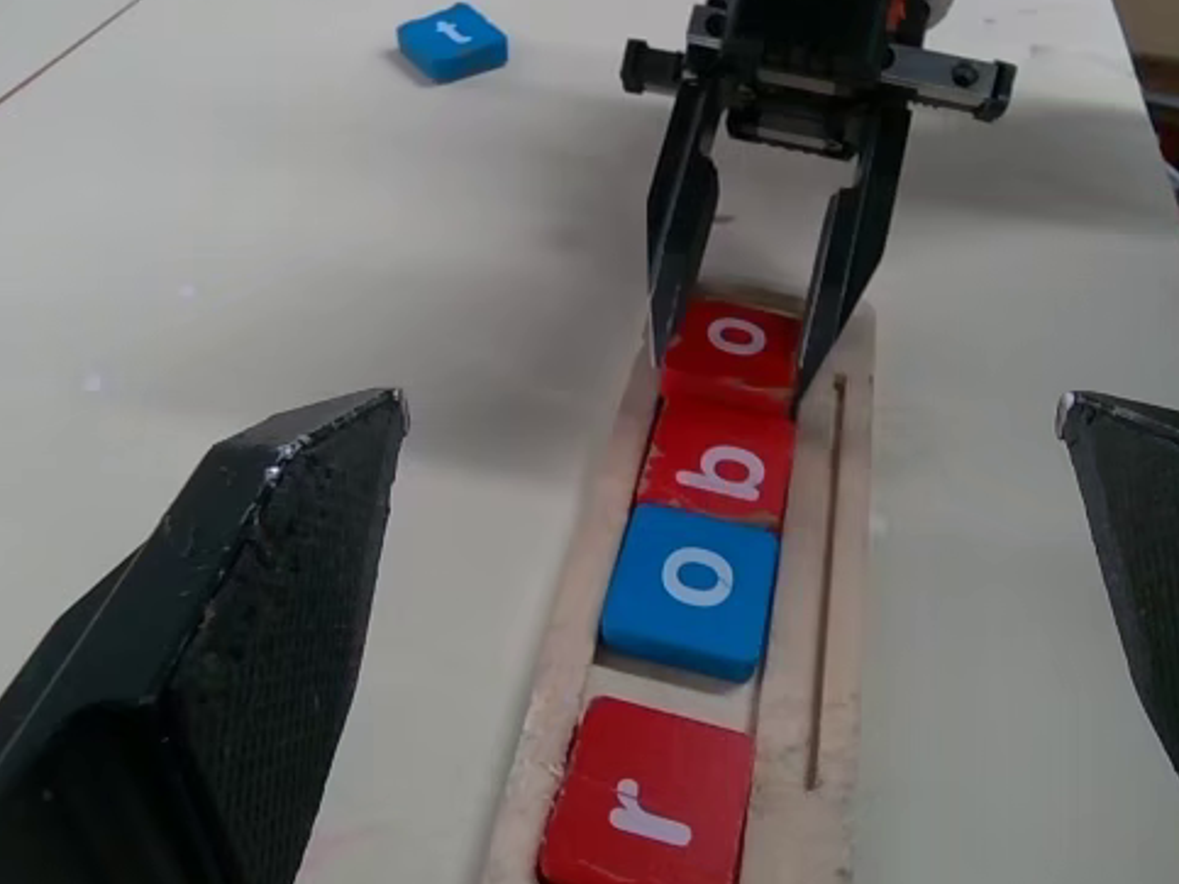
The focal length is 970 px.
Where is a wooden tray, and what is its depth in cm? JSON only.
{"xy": [796, 706], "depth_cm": 18.1}
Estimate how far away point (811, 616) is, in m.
0.195
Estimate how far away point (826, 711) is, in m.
0.180
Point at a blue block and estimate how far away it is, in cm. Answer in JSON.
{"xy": [687, 606], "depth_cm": 18.7}
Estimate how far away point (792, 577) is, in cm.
20.1
